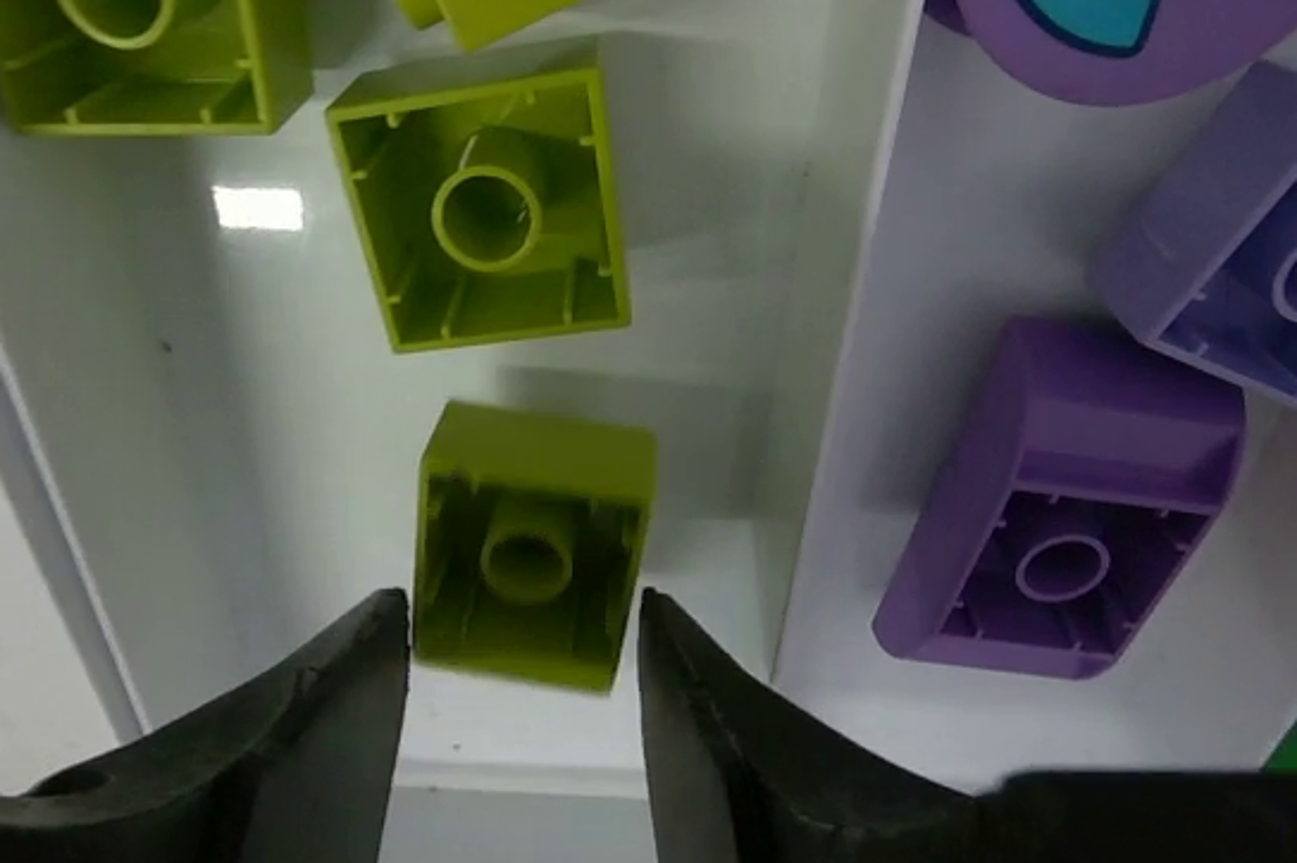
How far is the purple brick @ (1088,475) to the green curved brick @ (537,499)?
7.7 centimetres
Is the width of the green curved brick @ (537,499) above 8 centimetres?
no
